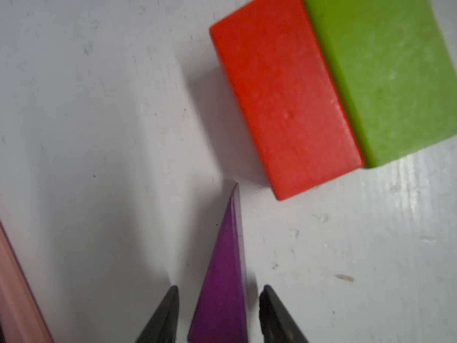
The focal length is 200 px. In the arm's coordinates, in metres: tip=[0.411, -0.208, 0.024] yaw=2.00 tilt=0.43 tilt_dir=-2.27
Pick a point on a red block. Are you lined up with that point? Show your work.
Red block: pixel (263, 39)
Where the gripper would land: (223, 279)
Offset right in the picture ≈ 0.018 m
Offset up in the picture ≈ 0.093 m
Picture right, in the arm's axes = (cos(yaw), sin(yaw)) = (cos(2.00), sin(2.00)) = (-0.416, 0.909)
Picture up, in the arm's axes = (-sin(yaw), cos(yaw)) = (-0.909, -0.416)
Move = offset right · picture right + offset up · picture up = 0.018 · (-0.416, 0.909) + 0.093 · (-0.909, -0.416) = (-0.092, -0.022) m
Goal = tip + move = (0.411, -0.208) + (-0.092, -0.022) = (0.319, -0.230) m
Distance to move = √((-0.092)² + (-0.022)²) = 0.095 m
Lined up (within 0.02 m)? 0.095 ≥ 0.02, so no
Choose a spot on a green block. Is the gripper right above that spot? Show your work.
Green block: pixel (392, 72)
Where the gripper would land: (223, 279)
Offset right in the picture ≈ 0.056 m
Offset up in the picture ≈ 0.081 m
Picture right, in the arm's axes = (cos(yaw), sin(yaw)) = (cos(2.00), sin(2.00)) = (-0.416, 0.909)
Picture up, in the arm's axes = (-sin(yaw), cos(yaw)) = (-0.909, -0.416)
Move = offset right · picture right + offset up · picture up = 0.056 · (-0.416, 0.909) + 0.081 · (-0.909, -0.416) = (-0.097, 0.017) m
Goal = tip + move = (0.411, -0.208) + (-0.097, 0.017) = (0.314, -0.191) m
Distance to move = √((-0.097)² + 0.017²) = 0.098 m
Lined up (within 0.02 m)? 0.098 ≥ 0.02, so no
